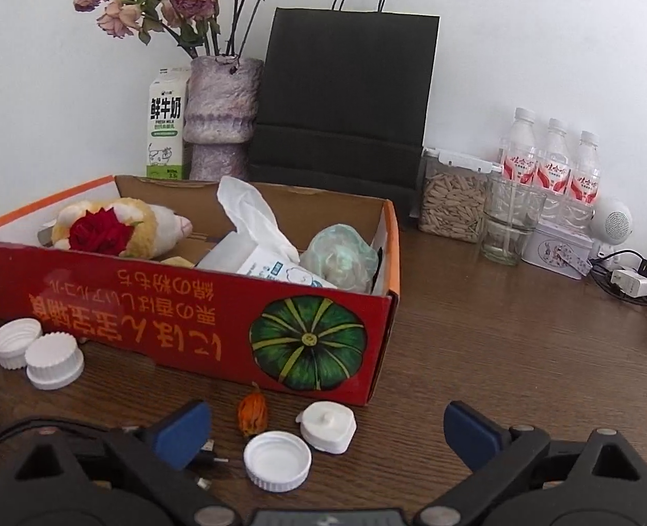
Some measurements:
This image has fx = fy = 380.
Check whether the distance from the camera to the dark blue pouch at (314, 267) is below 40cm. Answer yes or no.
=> I can't answer that: there isn't a dark blue pouch in the photo.
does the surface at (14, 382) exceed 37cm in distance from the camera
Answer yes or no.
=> No.
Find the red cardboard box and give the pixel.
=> (184, 333)
